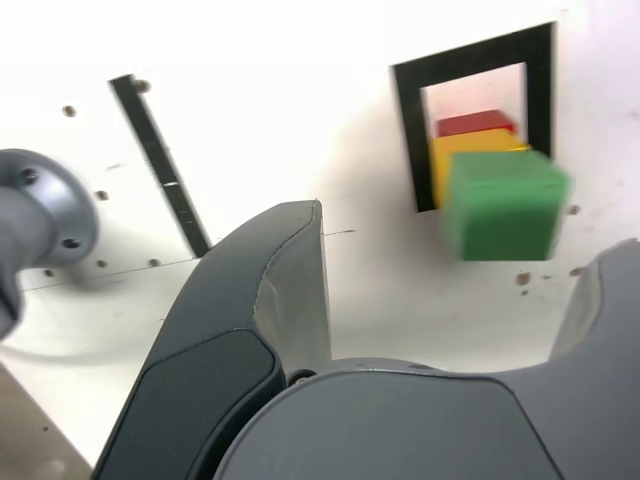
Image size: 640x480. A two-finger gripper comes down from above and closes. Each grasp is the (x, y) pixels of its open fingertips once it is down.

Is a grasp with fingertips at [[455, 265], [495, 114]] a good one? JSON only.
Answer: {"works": true}

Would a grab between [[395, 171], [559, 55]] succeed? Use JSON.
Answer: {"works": false, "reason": "slips"}

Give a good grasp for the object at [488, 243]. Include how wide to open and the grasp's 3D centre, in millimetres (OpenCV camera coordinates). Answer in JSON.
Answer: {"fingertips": [[454, 256], [546, 128]], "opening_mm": 72, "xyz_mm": [85, -20, 183]}

